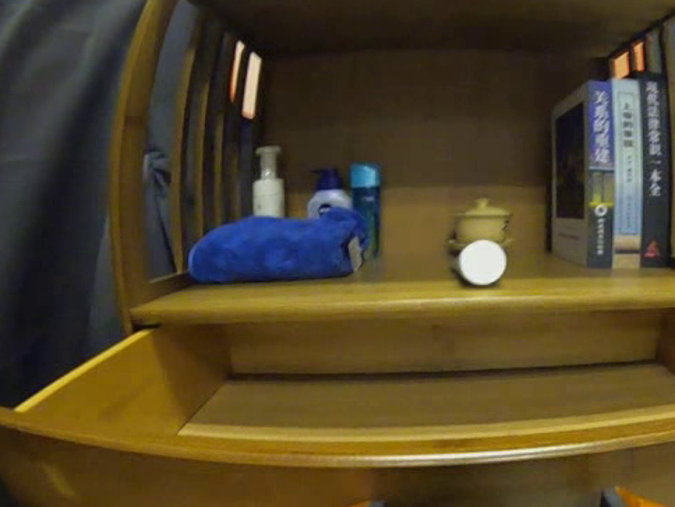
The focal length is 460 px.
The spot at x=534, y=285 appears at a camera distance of 37cm.
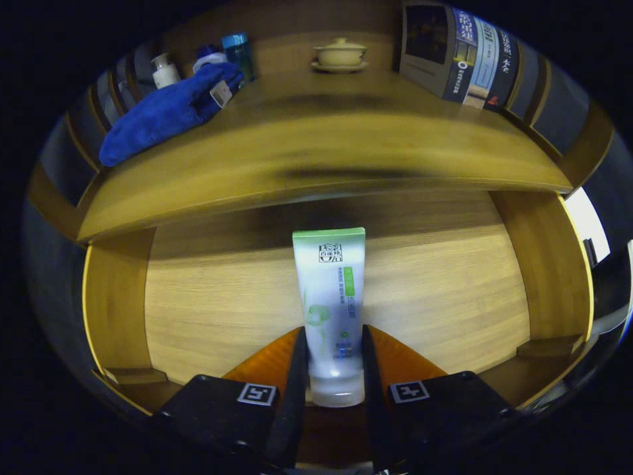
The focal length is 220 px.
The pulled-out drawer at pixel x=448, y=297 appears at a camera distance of 19cm.
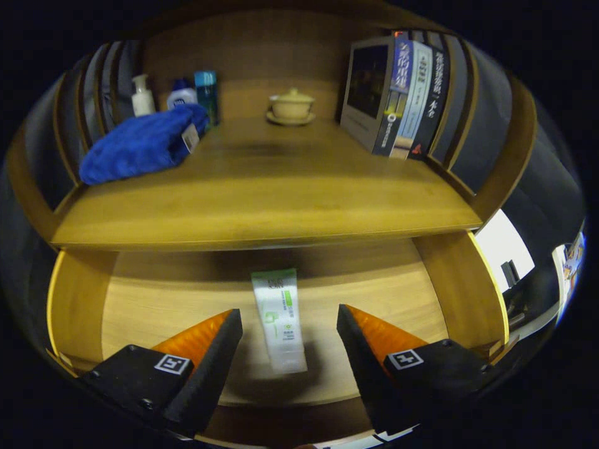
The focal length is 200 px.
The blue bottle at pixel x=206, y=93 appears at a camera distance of 27cm.
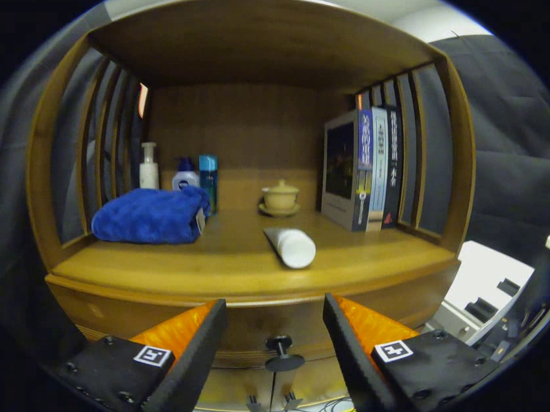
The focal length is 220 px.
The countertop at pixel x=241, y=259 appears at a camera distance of 25cm.
